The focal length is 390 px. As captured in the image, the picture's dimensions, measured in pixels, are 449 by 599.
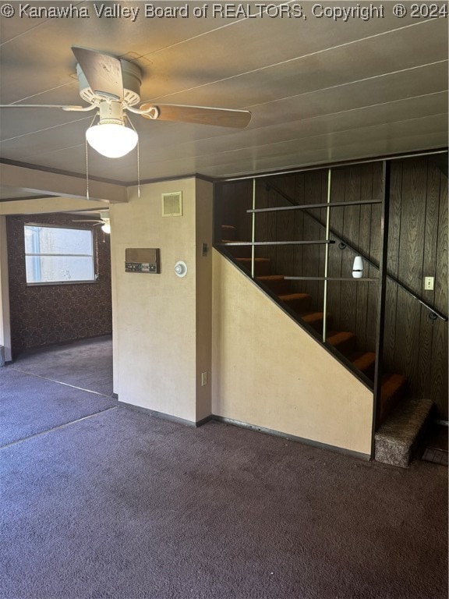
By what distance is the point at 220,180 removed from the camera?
3.66 m

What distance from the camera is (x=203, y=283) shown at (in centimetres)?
365

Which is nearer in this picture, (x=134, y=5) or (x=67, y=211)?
(x=134, y=5)

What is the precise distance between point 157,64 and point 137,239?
8.06 feet

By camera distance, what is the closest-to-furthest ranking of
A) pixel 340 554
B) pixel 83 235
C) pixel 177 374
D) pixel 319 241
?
pixel 340 554, pixel 319 241, pixel 177 374, pixel 83 235

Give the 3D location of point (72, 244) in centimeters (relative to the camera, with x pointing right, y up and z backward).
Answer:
(-284, 103, -738)

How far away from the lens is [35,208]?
4902 millimetres

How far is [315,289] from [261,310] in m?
0.95

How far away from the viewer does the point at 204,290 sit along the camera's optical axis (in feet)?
12.1

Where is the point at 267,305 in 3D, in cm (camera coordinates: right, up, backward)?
(38, -5, -345)

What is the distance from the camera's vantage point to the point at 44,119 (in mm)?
2129

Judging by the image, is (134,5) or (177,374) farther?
(177,374)

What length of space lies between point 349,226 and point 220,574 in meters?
3.09

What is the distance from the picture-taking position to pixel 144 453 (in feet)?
10.3

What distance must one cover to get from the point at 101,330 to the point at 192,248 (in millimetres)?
4842

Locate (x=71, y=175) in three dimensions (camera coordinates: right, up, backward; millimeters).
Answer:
(-1360, 1104, -3500)

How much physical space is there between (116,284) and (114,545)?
8.34 ft

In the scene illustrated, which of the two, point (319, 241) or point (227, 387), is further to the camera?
point (227, 387)

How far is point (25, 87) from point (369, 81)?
1.50 m

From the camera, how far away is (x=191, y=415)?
12.1 ft

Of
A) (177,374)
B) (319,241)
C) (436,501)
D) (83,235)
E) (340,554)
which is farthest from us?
(83,235)

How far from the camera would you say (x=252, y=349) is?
3584 millimetres

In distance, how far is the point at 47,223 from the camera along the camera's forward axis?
22.3 feet
